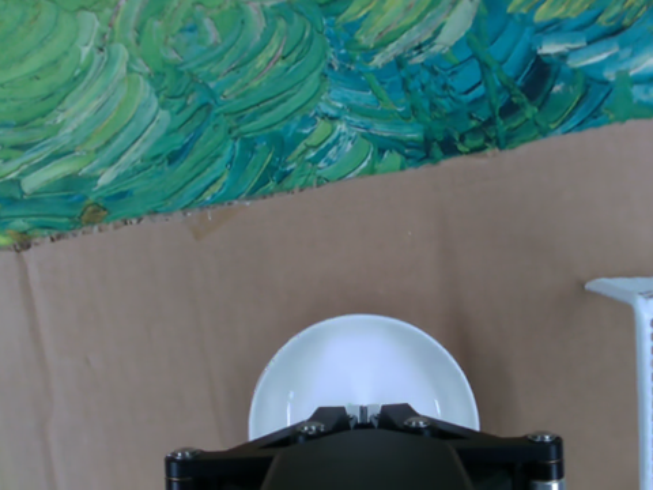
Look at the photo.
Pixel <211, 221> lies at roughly 301 mm from the camera.
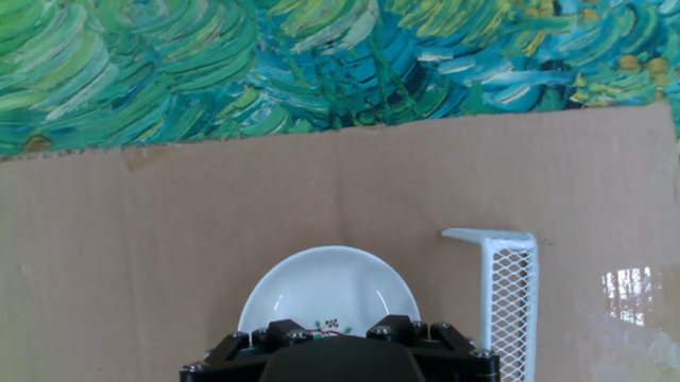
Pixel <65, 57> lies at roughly 271 mm from the camera.
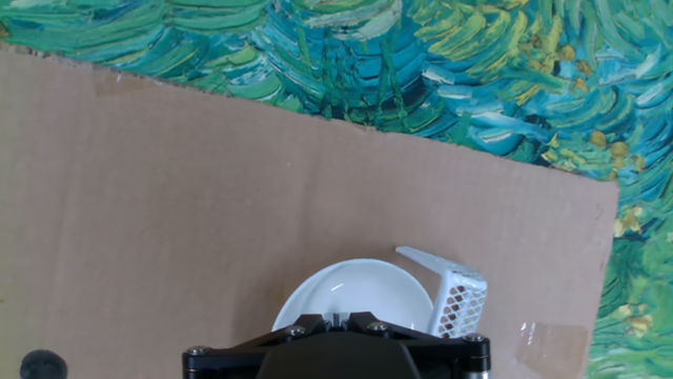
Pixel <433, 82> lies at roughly 299 mm from the camera.
